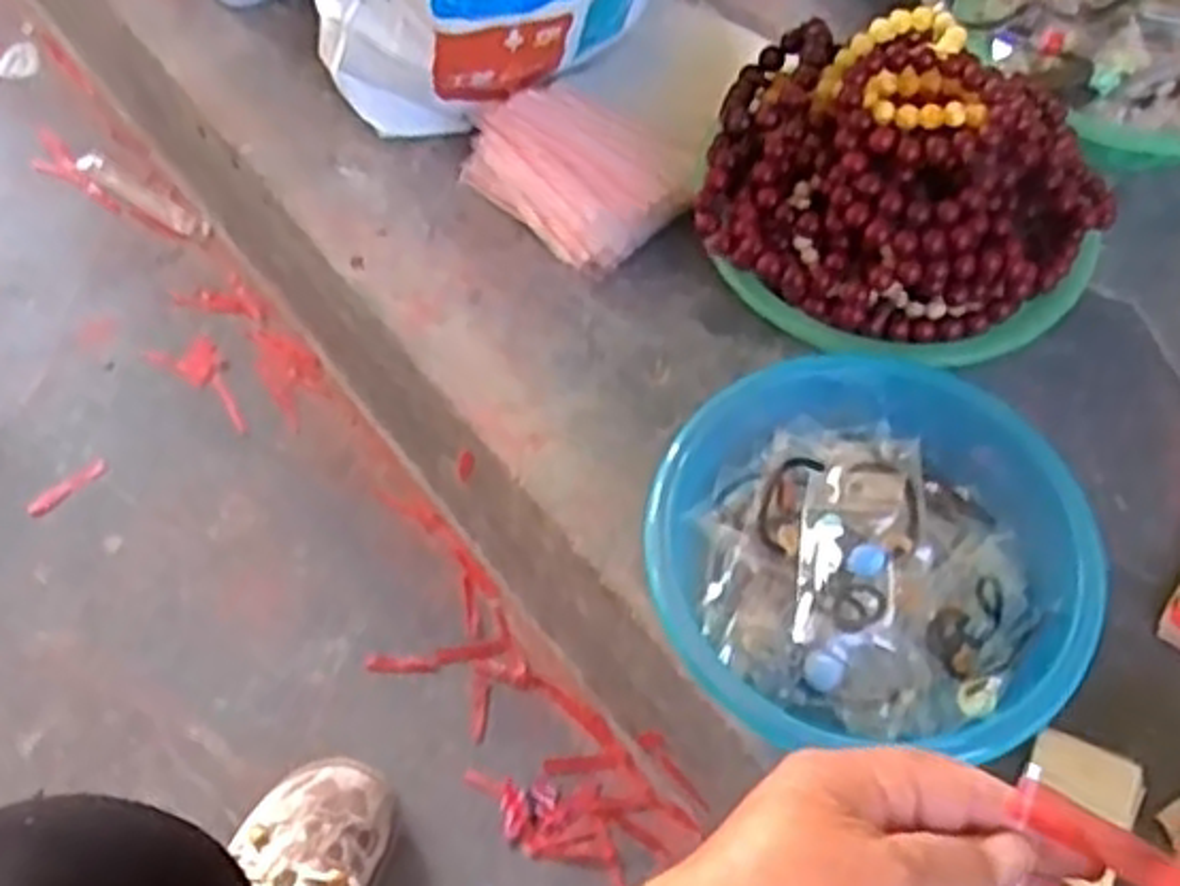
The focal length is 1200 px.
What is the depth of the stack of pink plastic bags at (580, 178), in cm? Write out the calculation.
Edges: (479, 116), (673, 218)
True size ≈ 14.0 cm
Apparent size = √((673 − 479)² + (218 − 116)²) = 219 px
Depth = focal length × true size / apparent size = 1200 × 14.0 / 219 = 76.7 cm
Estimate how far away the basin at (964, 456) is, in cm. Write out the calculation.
Edges: (641, 551), (1106, 551)
True size ≈ 24.9 cm
Apparent size = 1106 − 641 = 465 px
Depth = focal length × true size / apparent size = 1200 × 24.9 / 465 = 64.3 cm
